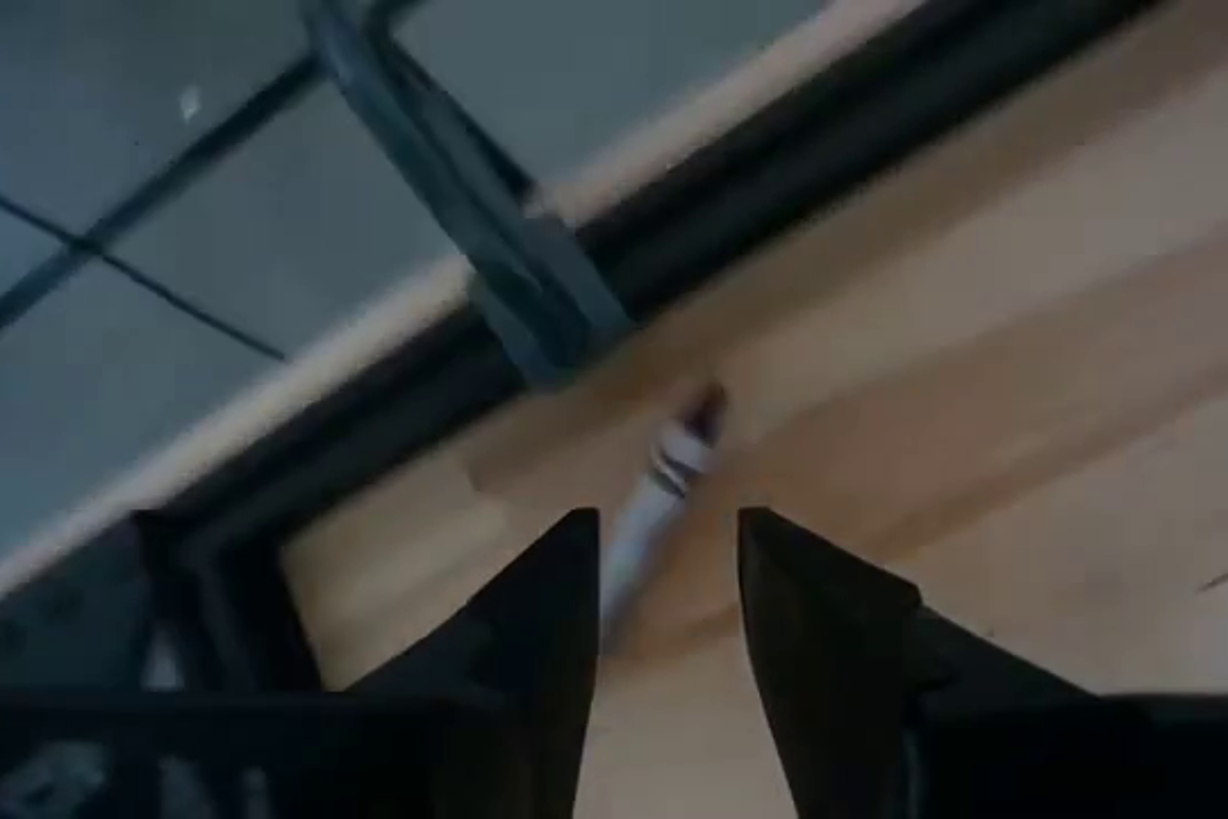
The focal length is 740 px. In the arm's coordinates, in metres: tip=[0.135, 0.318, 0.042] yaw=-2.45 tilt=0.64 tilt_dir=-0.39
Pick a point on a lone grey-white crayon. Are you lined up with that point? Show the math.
Lone grey-white crayon: at (658, 487)
Going straight down, the gripper lands at: (737, 551)
Error right in the picture ≈ -0.016 m
Error up in the picture ≈ 0.013 m
Picture right, in the arm's axes = (cos(yaw), sin(yaw)) = (cos(-2.45), sin(-2.45)) = (-0.770, -0.638)
Picture up, in the arm's axes = (-sin(yaw), cos(yaw)) = (0.638, -0.770)
Move = error right × picture right + error up × picture up = -0.016 × (-0.770, -0.638) + 0.013 × (0.638, -0.770) = (0.021, 0.000) m
New position = tip + move = (0.135, 0.318) + (0.021, 0.000) = (0.156, 0.318) m
Distance to move = √(0.021² + 0.000²) = 0.021 m
Lined up (within 0.02 m)? 0.021 ≥ 0.02, so no
